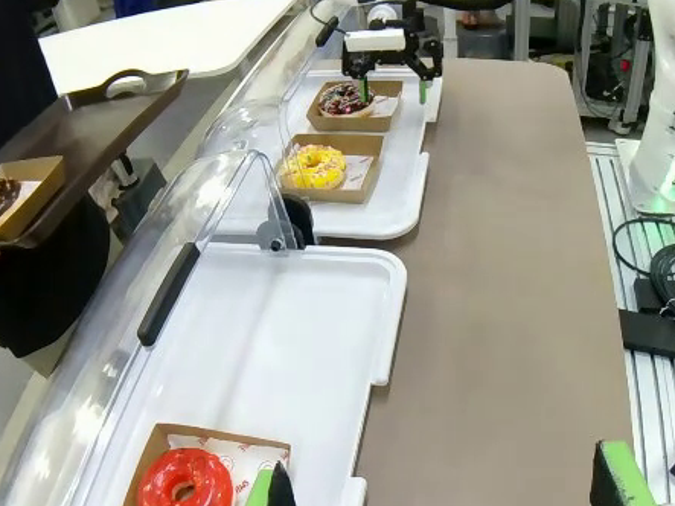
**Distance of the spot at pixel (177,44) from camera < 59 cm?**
nope

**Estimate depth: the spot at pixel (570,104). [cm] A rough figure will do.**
88

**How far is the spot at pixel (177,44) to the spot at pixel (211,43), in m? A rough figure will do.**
0.12

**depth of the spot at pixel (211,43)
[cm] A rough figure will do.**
140

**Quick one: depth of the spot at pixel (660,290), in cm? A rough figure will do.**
73

